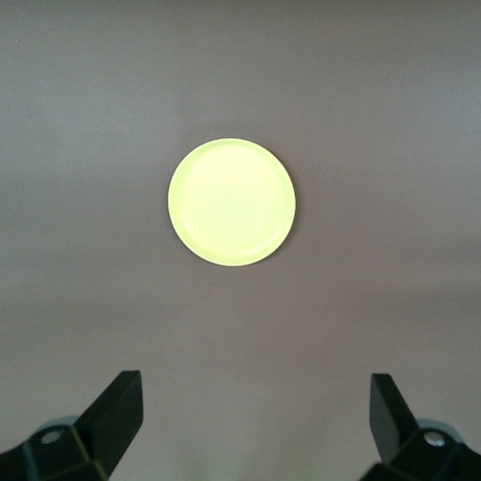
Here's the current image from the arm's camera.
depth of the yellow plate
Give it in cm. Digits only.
57.4

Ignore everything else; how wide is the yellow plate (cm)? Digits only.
18.5

